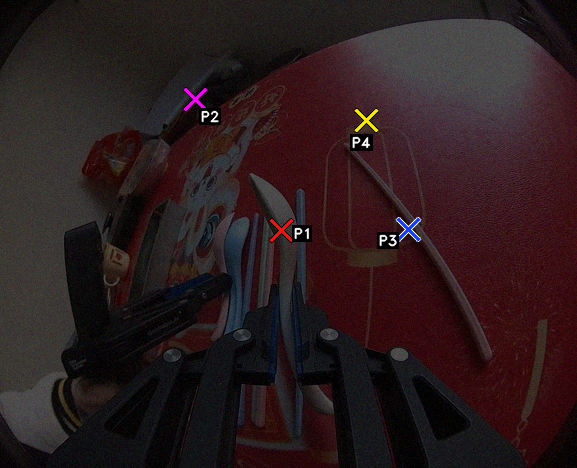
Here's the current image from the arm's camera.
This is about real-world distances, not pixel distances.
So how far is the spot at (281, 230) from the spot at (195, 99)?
41.9 inches
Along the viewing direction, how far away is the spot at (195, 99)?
33.0 inches
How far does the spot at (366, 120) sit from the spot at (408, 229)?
5.4 inches
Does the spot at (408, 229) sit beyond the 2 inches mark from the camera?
yes
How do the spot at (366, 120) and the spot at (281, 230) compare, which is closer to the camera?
the spot at (281, 230)
